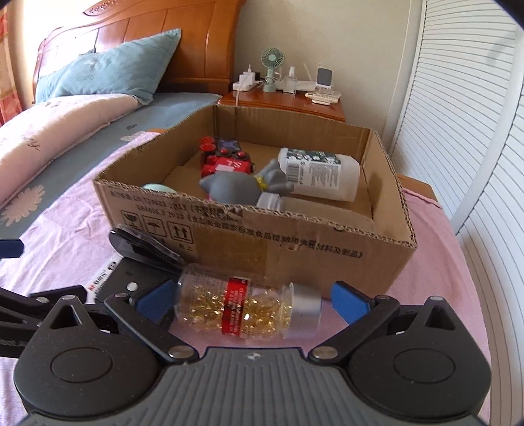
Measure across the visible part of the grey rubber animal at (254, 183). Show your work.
Physical span ≈ 7.0 cm
Opposite edges: (208, 194), (286, 177)
Span in pixels = √((286 − 208)² + (194 − 177)²) = 80 px
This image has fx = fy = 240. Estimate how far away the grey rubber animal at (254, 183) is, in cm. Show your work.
Depth = focal length × physical span / span in pixels = 240 × 7.0 / 80 = 21.0 cm
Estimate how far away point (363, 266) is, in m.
0.149
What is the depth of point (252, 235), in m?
0.158
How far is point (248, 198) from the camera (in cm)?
20.1
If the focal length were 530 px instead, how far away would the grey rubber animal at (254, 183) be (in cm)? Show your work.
Depth = focal length × physical span / span in pixels = 530 × 7.0 / 80 = 46.4 cm
